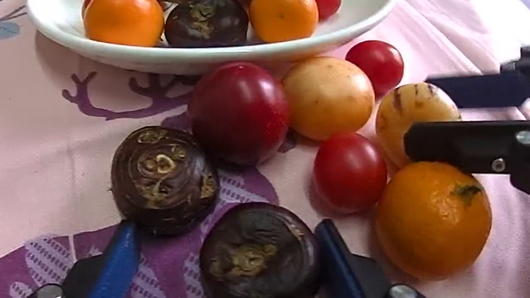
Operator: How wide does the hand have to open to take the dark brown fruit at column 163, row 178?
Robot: About 3.7 cm across.
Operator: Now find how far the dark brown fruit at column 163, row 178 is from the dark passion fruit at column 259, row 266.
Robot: I'd say 4.4 cm.
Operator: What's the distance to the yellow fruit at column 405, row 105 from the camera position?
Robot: The camera is 12.6 cm from the yellow fruit at column 405, row 105.
